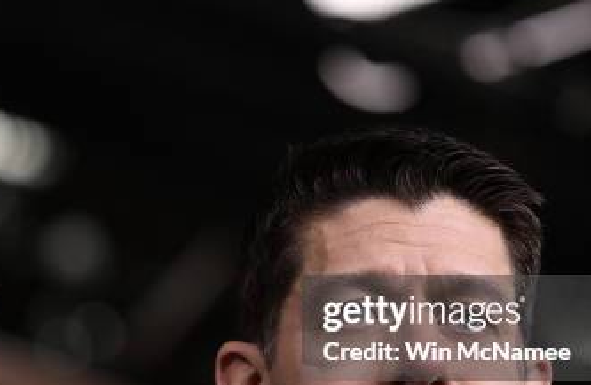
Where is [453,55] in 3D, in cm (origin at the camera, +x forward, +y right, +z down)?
(534, 27, -23)

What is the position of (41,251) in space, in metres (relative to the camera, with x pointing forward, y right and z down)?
(6.22, -0.50, 0.12)

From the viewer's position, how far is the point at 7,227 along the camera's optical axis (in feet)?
20.0

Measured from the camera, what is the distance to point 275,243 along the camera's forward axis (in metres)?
1.73

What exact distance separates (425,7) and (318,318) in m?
3.84

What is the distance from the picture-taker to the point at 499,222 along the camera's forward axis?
172cm

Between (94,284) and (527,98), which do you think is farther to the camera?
(94,284)

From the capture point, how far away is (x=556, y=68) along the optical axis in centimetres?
554

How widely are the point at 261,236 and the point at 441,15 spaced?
3748mm

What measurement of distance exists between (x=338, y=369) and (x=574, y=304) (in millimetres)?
342

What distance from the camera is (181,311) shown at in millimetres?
6420

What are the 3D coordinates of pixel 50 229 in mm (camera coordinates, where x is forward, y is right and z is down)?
(6156, -481, 73)

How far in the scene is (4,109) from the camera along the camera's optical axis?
4986 mm

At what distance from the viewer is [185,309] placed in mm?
6405

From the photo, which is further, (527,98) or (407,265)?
(527,98)

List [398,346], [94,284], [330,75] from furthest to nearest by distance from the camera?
[94,284] > [330,75] > [398,346]

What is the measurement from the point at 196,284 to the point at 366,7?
1234 mm

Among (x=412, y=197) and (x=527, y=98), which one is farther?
(x=527, y=98)

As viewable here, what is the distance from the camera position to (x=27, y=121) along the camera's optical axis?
16.7 ft

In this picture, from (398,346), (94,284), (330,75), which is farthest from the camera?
(94,284)

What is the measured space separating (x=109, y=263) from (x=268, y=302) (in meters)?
4.68

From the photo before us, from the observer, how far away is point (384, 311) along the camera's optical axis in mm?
1569

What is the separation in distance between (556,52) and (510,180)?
3.92 m
